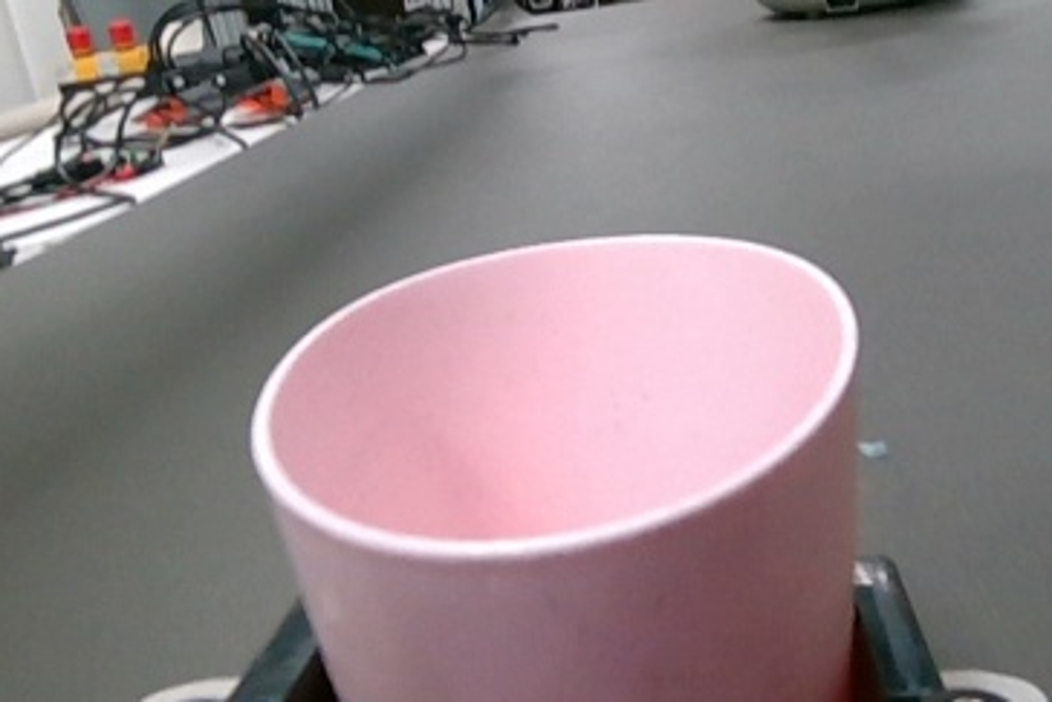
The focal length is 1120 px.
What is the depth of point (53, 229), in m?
0.728
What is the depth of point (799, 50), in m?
0.980
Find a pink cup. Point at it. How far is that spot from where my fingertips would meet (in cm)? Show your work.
Where the fingertips would meet: at (618, 666), depth: about 16.4 cm
Pink cup: at (553, 469), depth: about 15.4 cm
Ahead = object depth - fingertip depth = 15.4 - 16.4 = -1.0 cm
Right of the fingertips: about -0.8 cm
Down from the fingertips: about -3.1 cm
Distance = sqrt(ahead^2 + right^2 + down^2) = sqrt((-1.0)^2 + (-0.8)^2 + (-3.1)^2) = 3.4 cm
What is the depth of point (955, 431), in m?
0.277
